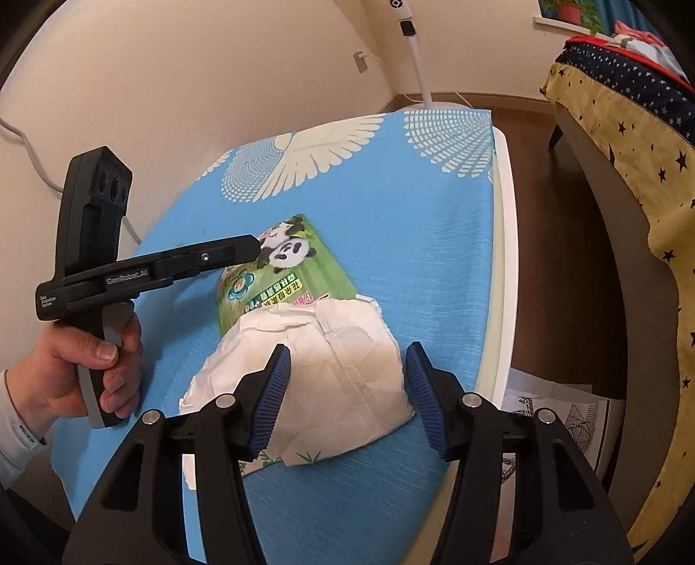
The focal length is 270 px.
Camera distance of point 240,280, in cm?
19 centimetres.
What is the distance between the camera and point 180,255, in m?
0.13 metres.
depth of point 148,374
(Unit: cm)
17 centimetres.
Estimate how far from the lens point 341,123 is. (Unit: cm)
30 centimetres.
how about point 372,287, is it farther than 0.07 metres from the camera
Yes.
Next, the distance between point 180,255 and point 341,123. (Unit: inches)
11 inches.
